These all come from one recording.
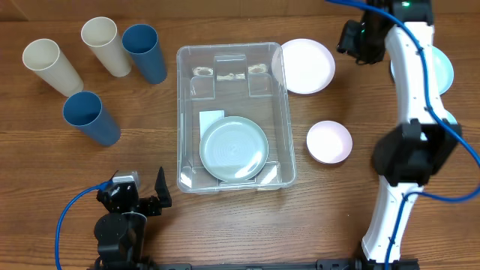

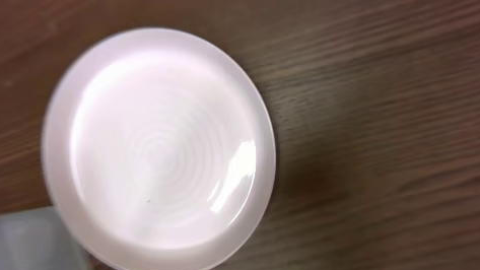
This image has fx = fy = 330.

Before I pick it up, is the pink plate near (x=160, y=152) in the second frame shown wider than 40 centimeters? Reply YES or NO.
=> NO.
